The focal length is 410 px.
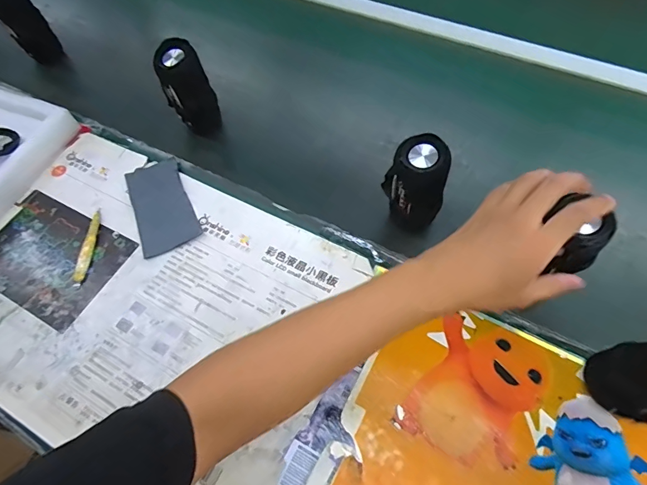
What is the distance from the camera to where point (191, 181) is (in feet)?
2.07

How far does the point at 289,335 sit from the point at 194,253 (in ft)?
0.85

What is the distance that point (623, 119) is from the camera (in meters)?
0.83

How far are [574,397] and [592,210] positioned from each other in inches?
9.02

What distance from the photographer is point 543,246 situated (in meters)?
0.37

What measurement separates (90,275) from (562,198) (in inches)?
22.42

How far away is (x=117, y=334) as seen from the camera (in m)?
0.52

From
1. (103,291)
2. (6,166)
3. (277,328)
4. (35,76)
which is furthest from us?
(35,76)

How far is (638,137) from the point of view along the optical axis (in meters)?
0.83

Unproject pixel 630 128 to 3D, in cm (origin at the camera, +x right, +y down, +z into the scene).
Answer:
(61.2, -22.9, 83.0)

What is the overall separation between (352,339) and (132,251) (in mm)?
366

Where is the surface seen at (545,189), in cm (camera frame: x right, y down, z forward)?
(20.1, -4.9, 37.8)

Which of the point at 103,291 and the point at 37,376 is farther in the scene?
the point at 103,291

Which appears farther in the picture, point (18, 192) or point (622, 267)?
point (18, 192)

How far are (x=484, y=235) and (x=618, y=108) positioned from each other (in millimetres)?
689

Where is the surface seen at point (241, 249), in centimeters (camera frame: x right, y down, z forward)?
(-11.5, 0.9, 57.3)

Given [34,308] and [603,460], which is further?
[34,308]

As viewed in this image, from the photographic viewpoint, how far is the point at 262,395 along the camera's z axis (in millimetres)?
357

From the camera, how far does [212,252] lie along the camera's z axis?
569mm

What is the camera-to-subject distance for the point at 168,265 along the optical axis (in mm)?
564

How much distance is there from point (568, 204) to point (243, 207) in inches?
16.33

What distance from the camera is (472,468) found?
1.454 feet

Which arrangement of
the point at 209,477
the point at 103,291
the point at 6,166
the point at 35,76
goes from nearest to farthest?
the point at 209,477
the point at 103,291
the point at 6,166
the point at 35,76
